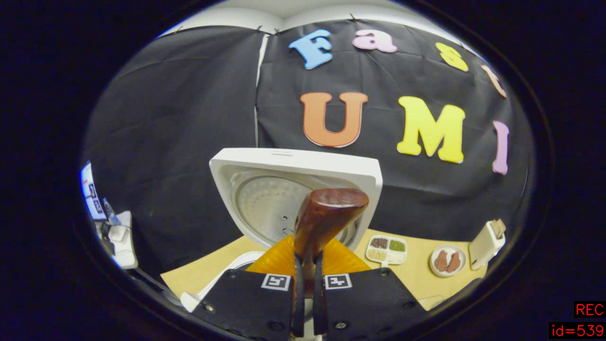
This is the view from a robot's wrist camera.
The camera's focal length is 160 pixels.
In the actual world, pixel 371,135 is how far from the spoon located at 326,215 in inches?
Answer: 24.9 inches
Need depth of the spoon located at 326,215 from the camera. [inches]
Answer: 2.8 inches
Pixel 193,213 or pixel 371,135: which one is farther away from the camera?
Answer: Pixel 193,213
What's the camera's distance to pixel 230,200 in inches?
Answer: 8.6 inches
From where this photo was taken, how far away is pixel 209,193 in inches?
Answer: 35.1 inches
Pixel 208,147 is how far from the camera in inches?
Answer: 31.6 inches
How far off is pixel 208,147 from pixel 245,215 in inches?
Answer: 31.4 inches
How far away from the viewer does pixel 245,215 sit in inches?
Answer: 9.4 inches
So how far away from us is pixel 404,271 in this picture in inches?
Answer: 12.4 inches
